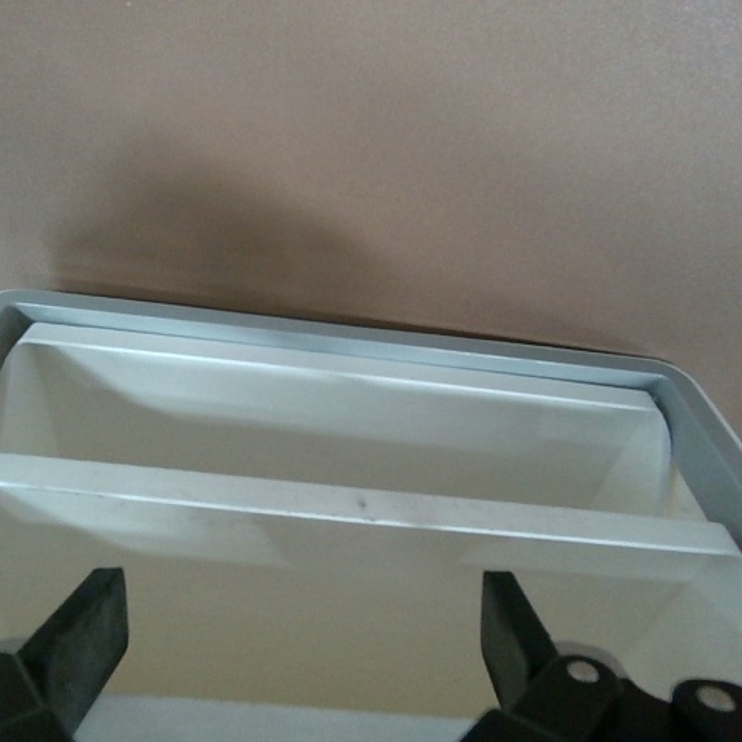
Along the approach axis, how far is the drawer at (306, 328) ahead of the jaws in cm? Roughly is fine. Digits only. 8
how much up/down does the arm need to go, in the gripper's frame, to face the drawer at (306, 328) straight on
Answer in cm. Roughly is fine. 7 up
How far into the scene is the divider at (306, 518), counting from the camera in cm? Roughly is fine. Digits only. 18
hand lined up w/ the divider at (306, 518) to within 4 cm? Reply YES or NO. YES
